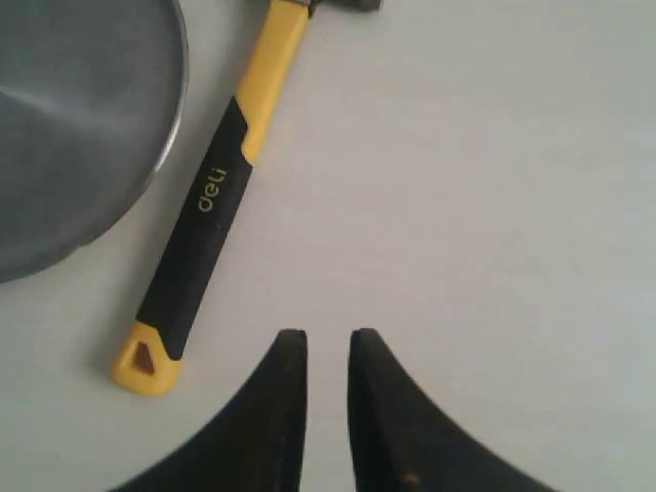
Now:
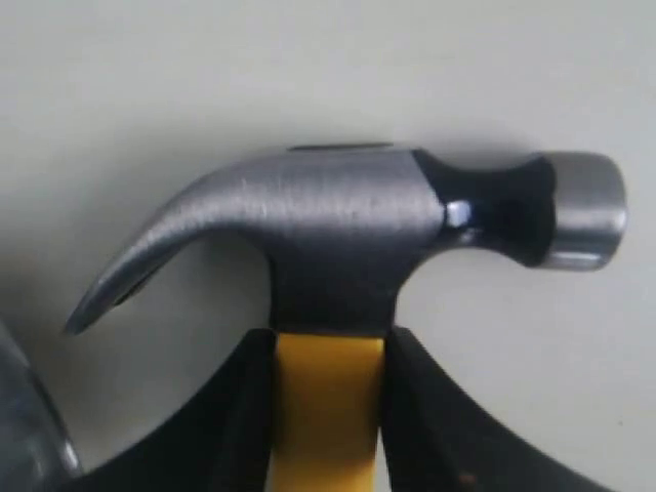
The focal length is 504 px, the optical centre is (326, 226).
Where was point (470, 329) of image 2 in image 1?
[352, 38]
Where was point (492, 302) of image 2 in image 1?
[361, 28]
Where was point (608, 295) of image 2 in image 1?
[402, 28]
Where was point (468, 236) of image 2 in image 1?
out of view
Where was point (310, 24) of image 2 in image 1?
out of view
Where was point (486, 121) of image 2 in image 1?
out of view
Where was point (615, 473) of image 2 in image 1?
[404, 105]
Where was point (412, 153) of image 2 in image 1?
out of view
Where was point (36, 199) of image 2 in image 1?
out of view
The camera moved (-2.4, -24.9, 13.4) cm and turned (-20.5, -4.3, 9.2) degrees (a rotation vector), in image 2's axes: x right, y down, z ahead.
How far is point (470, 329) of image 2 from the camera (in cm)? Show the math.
Same point in image 1: (352, 38)
Lens distortion: small
Corrected for the turn = (352, 38) rotated by (20.5, 4.3, -9.2) degrees = (346, -218)
Parallax in y = -218 − 329 = -547 px
Pixels from centre = -218 − 226 = -444 px
Depth = (focal length × move down − pixels from centre × move ahead) / parallax = (504 × (-24.9) − (-444) × 13.4) / (-547) = (-12549.6 − (-5949.6)) / (-547) = -6600 / (-547) = 12.1 cm
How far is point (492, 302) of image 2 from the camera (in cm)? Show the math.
Same point in image 1: (361, 28)
Lens distortion: small
Corrected for the turn = (361, 28) rotated by (20.5, 4.3, -9.2) degrees = (356, -237)
Parallax in y = -237 − 302 = -539 px
Pixels from centre = -237 − 226 = -463 px
Depth = (focal length × move down − pixels from centre × move ahead) / parallax = (504 × (-24.9) − (-463) × 13.4) / (-539) = (-12549.6 − (-6204.2)) / (-539) = -6345.4 / (-539) = 11.8 cm
